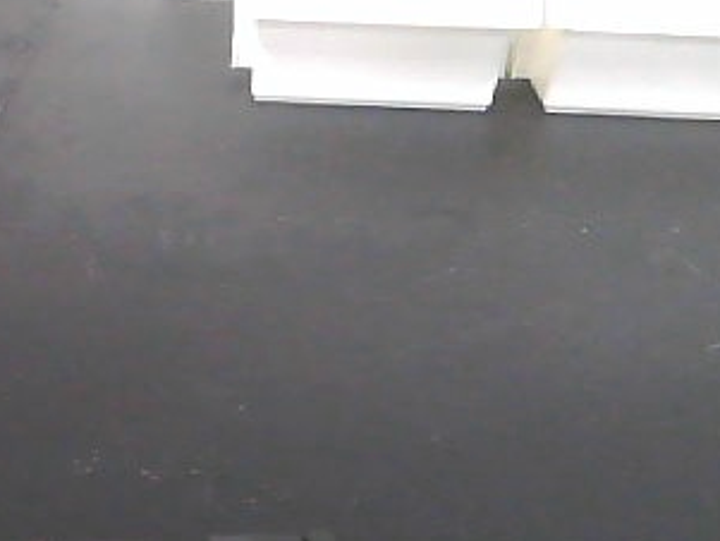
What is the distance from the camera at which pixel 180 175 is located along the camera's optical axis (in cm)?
55.5

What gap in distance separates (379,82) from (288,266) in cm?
18.8

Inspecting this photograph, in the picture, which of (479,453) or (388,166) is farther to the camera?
(388,166)

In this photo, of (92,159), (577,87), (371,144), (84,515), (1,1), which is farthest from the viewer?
(1,1)

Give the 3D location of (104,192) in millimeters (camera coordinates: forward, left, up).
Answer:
(532, 117, 36)

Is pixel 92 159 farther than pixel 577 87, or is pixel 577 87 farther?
pixel 577 87

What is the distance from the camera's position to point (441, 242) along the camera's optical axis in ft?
1.707

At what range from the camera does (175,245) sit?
497 millimetres

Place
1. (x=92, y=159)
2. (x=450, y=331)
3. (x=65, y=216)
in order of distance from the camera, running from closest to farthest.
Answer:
(x=450, y=331) < (x=65, y=216) < (x=92, y=159)

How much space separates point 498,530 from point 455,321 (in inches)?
4.69

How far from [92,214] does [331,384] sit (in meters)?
0.159

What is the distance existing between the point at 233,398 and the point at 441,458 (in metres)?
0.073

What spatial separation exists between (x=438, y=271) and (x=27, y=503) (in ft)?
0.705

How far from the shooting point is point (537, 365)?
44.4 cm

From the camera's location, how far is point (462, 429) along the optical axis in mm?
403

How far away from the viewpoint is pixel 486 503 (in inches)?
14.56

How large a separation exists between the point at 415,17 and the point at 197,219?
0.168 m

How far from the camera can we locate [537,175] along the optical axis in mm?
591

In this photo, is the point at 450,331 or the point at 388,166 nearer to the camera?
the point at 450,331

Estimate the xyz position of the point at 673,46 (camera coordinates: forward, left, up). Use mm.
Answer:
(644, -157, 113)

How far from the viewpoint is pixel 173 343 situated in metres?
0.429

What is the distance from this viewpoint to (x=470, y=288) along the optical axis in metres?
0.488

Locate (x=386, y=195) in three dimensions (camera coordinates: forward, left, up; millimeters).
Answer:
(559, -12, 35)
